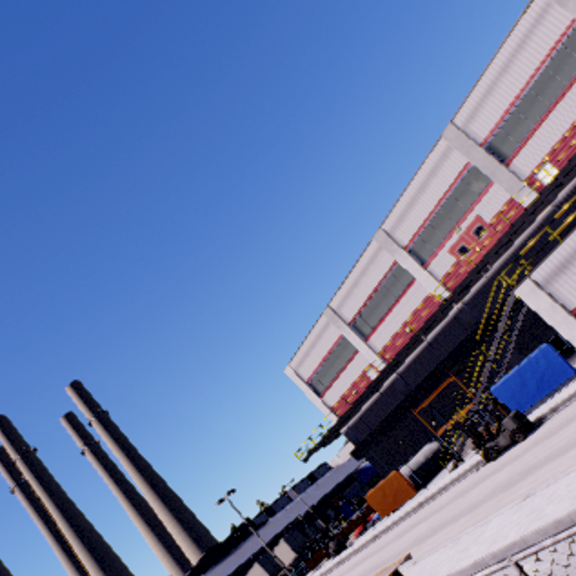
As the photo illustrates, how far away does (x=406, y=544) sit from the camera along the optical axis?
24524 mm

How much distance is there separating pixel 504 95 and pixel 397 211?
9152 millimetres

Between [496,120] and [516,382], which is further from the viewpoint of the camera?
[496,120]

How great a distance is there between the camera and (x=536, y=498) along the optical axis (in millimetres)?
13775

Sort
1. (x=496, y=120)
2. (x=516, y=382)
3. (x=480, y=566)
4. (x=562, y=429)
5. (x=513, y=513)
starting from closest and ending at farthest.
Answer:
(x=480, y=566) → (x=513, y=513) → (x=562, y=429) → (x=516, y=382) → (x=496, y=120)

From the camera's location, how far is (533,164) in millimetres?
35423

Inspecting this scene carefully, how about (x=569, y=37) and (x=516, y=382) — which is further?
(x=569, y=37)

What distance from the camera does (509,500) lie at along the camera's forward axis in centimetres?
1717

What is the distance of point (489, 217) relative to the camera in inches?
1483

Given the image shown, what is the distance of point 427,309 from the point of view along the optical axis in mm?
38000

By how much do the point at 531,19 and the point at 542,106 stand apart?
13.7ft

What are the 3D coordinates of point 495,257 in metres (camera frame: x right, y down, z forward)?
(12.38, -1.39, 37.82)

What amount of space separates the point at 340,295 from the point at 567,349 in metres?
16.4

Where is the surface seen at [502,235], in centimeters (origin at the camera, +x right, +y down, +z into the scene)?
(1144, -240, 3403)

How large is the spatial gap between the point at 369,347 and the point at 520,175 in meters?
16.1

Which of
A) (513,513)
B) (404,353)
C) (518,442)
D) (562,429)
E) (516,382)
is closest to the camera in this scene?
(513,513)

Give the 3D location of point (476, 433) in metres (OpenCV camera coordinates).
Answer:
(8.58, 6.90, 26.89)

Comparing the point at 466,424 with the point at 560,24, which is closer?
the point at 466,424

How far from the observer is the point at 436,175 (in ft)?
128

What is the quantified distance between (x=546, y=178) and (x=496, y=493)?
21.1m

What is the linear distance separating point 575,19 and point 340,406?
98.8 feet

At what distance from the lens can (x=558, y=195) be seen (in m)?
35.0

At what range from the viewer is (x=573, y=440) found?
714 inches
